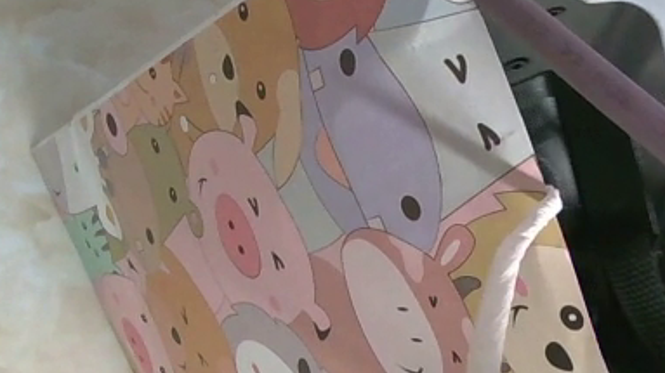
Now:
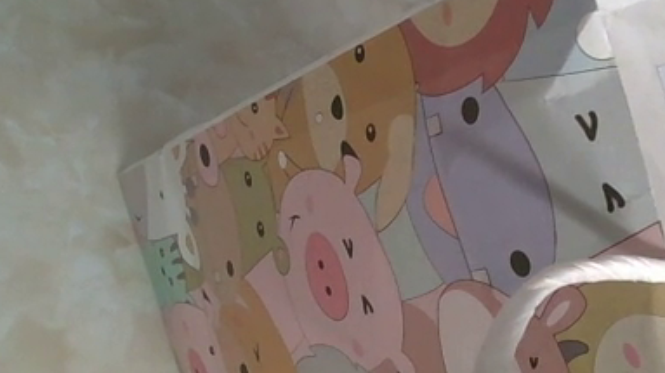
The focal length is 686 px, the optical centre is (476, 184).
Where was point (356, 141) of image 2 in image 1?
[249, 100]
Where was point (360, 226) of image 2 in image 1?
[261, 184]
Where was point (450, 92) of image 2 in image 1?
[328, 45]
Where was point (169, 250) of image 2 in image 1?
[90, 222]
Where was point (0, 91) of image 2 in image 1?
out of view
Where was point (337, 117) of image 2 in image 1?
[229, 77]
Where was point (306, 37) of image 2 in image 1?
out of view
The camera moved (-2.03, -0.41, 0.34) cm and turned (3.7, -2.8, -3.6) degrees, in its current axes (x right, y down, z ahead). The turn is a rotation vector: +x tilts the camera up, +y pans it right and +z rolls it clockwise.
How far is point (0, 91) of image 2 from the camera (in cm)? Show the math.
In image 1: out of view, so can't triangulate
Depth by eye ~ 28.8 cm
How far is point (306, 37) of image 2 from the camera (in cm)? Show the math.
In image 1: out of view, so can't triangulate
Depth by eye ~ 40.8 cm
